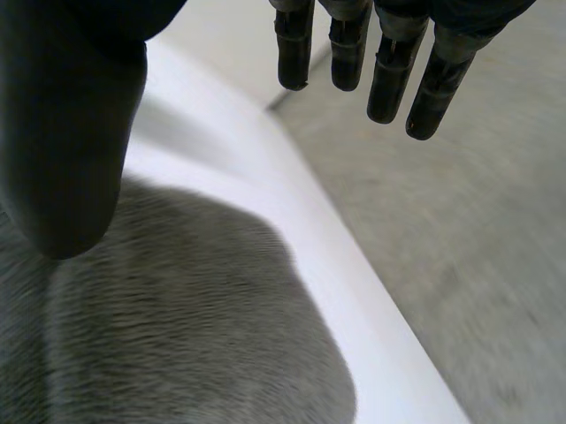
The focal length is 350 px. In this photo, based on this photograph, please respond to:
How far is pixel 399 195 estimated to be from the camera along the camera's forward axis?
26.81 inches

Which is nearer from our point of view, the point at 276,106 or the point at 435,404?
the point at 435,404

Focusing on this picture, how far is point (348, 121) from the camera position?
788 millimetres

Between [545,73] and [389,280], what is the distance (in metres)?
0.438

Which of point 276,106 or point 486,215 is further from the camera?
point 276,106

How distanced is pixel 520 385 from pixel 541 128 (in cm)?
40.2

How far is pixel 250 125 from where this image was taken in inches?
27.73

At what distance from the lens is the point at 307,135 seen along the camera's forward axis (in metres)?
0.849

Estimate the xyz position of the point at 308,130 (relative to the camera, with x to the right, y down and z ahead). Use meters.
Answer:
(0.069, -0.192, 0.851)

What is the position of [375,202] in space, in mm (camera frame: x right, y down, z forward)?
(194, -13, 707)

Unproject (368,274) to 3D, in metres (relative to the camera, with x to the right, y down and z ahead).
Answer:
(0.162, 0.119, 0.637)

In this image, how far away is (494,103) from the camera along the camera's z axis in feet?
2.006

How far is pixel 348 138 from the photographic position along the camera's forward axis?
778mm

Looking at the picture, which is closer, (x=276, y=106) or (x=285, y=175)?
(x=285, y=175)

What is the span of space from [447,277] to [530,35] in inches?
17.51

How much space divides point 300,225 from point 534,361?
39.6 centimetres

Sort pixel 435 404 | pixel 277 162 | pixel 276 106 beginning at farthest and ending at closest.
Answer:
pixel 276 106 → pixel 277 162 → pixel 435 404

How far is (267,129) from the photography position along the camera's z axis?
2.603ft

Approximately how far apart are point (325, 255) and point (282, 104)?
51.9 centimetres

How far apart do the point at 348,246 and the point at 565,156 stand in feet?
1.212

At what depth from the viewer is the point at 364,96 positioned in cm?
77.5

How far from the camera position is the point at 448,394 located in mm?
543

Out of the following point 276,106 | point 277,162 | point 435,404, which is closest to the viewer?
point 435,404
